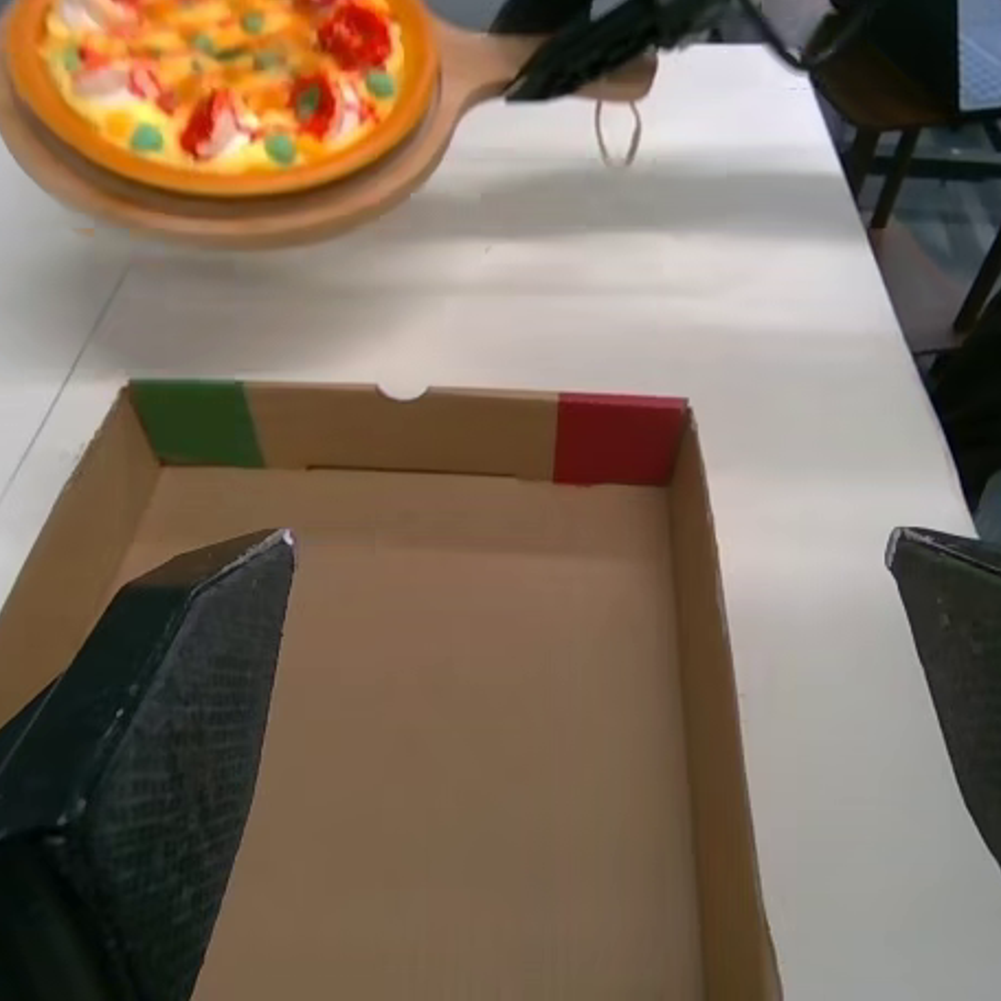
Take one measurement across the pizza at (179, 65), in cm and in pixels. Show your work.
Real size: about 14.4 cm
Edges: (40, 65), (413, 65)
Apparent size = 413 - 40 = 373 px
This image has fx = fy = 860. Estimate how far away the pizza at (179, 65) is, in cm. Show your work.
Distance from the camera = focal length * real size / apparent size = 860 * 14.4 / 373 = 33.2 cm
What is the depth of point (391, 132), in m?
0.339
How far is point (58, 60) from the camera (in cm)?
32.8
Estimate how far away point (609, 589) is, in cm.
31.0
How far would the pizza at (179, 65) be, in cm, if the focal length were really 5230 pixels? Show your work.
Distance from the camera = focal length * real size / apparent size = 5230 * 14.4 / 373 = 201.9 cm
